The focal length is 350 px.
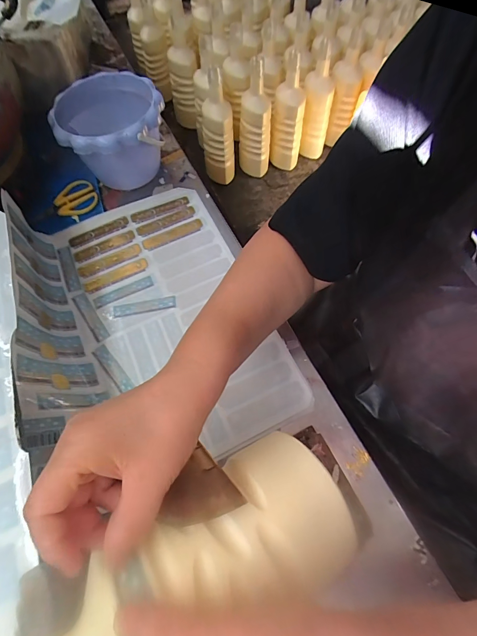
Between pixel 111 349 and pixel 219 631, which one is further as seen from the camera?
pixel 111 349

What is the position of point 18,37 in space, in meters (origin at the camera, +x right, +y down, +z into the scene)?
(-0.322, -0.411, 0.508)

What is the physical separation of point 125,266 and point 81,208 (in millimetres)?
133

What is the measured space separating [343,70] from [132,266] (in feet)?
2.352

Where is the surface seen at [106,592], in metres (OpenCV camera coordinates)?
(-0.081, 0.169, 0.213)

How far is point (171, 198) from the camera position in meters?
0.549

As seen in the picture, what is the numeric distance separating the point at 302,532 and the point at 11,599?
200 mm

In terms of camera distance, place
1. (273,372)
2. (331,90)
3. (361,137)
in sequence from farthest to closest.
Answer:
1. (331,90)
2. (273,372)
3. (361,137)

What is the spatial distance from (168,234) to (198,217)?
53mm

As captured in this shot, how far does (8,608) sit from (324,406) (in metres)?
0.319

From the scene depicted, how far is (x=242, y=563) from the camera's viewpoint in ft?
0.718

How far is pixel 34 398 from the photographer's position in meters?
0.347

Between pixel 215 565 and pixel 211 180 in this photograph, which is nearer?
pixel 215 565

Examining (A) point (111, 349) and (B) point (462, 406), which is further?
(A) point (111, 349)

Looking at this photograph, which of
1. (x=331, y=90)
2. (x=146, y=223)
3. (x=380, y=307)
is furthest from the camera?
(x=331, y=90)

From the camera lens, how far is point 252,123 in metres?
0.798

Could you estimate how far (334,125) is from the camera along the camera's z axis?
2.999 feet

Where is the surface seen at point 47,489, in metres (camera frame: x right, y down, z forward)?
(-0.106, 0.095, 0.192)

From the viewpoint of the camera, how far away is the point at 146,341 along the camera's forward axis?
1.463 ft

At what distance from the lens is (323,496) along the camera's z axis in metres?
0.242

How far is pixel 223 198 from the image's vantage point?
88.3 cm

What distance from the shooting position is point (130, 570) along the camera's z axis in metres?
0.209

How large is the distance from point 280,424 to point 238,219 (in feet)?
1.883
